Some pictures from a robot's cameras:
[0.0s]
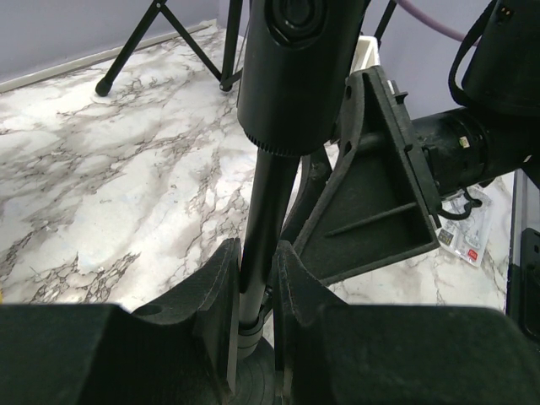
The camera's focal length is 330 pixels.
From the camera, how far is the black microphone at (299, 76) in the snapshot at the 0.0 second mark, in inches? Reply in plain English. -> I'd say 2.5 inches.
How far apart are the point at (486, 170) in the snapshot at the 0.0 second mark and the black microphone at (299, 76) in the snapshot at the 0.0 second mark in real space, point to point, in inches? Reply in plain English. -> roughly 7.8 inches
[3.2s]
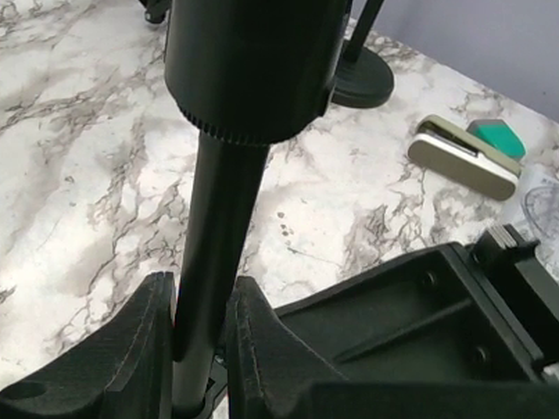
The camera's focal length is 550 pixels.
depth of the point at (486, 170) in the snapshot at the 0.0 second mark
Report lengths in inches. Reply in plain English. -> Roughly 8.3 inches.
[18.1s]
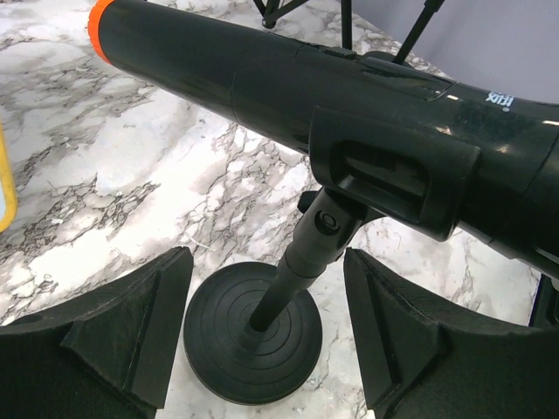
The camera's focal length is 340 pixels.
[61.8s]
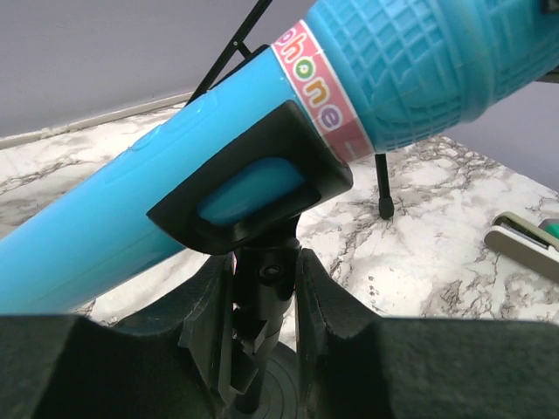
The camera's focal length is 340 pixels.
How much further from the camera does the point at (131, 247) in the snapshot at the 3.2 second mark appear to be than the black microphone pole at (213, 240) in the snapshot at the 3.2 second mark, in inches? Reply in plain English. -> 10.7 inches farther.
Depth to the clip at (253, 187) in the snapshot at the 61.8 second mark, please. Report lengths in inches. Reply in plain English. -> That's 3.6 inches.
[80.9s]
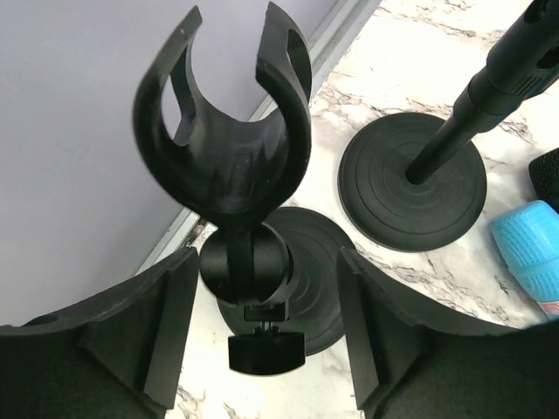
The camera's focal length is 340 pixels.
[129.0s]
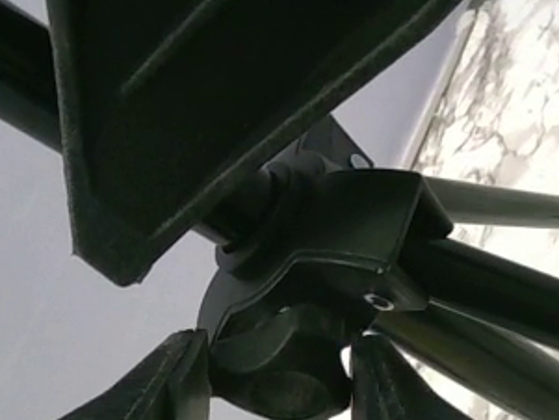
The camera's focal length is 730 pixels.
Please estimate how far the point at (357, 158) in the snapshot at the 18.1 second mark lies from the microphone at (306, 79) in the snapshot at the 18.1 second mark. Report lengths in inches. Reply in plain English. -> That's roughly 1.1 inches.
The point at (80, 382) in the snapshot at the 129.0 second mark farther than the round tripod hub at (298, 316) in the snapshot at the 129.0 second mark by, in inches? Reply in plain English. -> Roughly 16.8 inches.
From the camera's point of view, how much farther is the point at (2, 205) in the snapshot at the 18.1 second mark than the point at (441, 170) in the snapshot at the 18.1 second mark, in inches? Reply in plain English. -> That's about 6.1 inches.
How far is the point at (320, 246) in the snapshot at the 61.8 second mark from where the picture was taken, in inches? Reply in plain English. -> Approximately 14.9 inches.
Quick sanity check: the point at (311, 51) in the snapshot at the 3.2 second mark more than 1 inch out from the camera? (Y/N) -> Y.
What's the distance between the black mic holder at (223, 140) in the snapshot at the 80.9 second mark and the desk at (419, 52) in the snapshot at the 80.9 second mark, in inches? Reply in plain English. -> roughly 10.8 inches
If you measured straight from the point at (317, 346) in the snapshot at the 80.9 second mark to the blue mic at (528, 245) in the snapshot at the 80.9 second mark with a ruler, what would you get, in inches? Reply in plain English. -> Roughly 6.2 inches in a straight line.
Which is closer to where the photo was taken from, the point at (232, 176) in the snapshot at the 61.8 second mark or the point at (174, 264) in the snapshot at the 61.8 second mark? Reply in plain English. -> The point at (232, 176) in the snapshot at the 61.8 second mark is closer.
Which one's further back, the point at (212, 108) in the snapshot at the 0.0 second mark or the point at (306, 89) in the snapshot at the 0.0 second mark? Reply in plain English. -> The point at (212, 108) in the snapshot at the 0.0 second mark is the farther one.
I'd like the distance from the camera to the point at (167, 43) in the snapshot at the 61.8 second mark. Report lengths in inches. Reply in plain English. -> That's 21.6 inches.
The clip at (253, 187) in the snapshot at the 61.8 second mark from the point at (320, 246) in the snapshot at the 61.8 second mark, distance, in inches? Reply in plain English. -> roughly 11.6 inches
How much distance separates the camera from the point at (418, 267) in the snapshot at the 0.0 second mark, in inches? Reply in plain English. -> That's 16.2 inches.
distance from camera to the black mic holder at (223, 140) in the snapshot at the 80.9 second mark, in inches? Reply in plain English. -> Roughly 3.8 inches from the viewpoint.
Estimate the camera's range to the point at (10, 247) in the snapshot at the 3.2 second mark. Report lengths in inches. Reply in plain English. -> Approximately 13.6 inches.
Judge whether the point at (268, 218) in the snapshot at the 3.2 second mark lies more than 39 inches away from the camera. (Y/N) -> N.
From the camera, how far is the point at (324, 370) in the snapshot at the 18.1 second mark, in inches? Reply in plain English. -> It's 11.0 inches away.
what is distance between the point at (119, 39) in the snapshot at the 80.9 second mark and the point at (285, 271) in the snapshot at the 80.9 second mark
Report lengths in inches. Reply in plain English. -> Estimated: 6.0 inches.
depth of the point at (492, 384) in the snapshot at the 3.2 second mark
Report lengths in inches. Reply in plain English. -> 1.4 inches, roughly.
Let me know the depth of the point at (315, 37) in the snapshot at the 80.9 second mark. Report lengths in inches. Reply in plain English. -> 12.7 inches or so.
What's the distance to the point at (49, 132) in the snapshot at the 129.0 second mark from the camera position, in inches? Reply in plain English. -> About 5.4 inches from the camera.
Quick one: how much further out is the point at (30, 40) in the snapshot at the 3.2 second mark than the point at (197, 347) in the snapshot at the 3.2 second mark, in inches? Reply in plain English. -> Depth difference is 14.7 inches.
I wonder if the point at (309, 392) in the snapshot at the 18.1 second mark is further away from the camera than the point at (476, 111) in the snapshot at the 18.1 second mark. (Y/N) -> Y.
